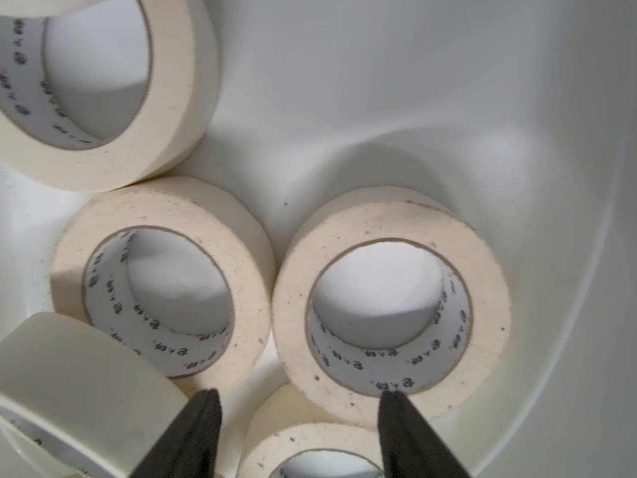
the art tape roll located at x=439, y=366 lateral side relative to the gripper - right
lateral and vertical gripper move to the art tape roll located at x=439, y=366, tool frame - 7.2 cm right, 5.4 cm down
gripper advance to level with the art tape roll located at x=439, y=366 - 6.2 cm
